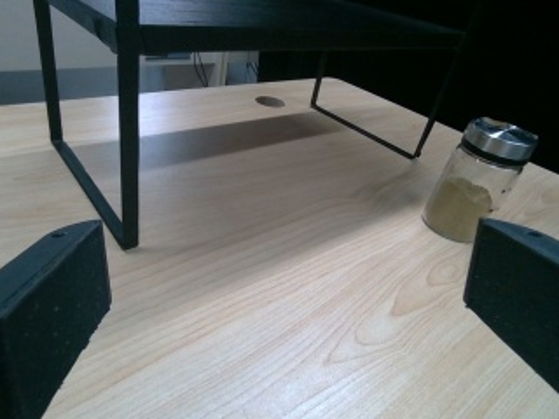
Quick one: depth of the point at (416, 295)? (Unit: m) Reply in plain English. The range from the camera to the point at (416, 295) is 0.399 m.
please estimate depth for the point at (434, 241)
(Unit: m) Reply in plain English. The range from the camera to the point at (434, 241) is 0.492 m.
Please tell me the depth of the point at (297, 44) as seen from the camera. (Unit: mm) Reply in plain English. The point at (297, 44) has a depth from the camera of 360 mm.
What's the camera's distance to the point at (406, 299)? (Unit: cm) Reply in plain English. From the viewpoint of this photo, the point at (406, 299) is 39.1 cm away.
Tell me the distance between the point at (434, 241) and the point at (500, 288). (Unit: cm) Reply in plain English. A string stretched from the point at (434, 241) to the point at (500, 288) would measure 42.2 cm.
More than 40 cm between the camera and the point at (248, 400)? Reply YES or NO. NO.
